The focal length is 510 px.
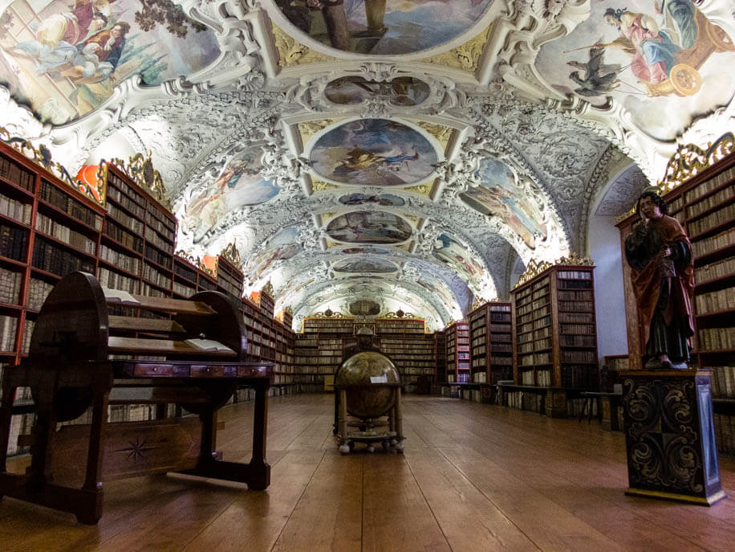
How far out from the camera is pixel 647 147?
872cm

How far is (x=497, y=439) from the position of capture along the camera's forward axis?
283 inches

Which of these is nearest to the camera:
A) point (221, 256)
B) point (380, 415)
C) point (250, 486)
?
point (250, 486)

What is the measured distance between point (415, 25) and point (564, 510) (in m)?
7.62

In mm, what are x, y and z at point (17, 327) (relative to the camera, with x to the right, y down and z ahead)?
(-4102, 601, 6016)

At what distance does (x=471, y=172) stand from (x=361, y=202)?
471 centimetres

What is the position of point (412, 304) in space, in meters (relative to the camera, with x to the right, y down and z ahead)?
(2.80, 1.78, 31.72)

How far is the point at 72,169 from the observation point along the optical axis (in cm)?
757

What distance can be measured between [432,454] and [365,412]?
95 cm

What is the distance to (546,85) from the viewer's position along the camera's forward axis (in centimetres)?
918

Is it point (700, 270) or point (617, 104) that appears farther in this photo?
point (617, 104)

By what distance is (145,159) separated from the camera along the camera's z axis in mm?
9766

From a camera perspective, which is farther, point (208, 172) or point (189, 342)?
point (208, 172)

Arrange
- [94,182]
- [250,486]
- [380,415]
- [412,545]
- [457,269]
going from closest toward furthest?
[412,545], [250,486], [380,415], [94,182], [457,269]

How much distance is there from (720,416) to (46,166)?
363 inches

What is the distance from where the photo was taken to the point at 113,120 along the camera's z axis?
26.9 ft

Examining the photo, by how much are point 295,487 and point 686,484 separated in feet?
9.31

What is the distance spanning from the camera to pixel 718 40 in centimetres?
668

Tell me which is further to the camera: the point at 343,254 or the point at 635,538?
the point at 343,254

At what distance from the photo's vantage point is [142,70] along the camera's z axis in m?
8.12

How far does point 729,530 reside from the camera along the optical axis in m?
2.96

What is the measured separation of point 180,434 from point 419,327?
27775 millimetres

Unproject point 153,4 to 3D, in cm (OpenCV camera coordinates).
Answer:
(-305, -387, 733)
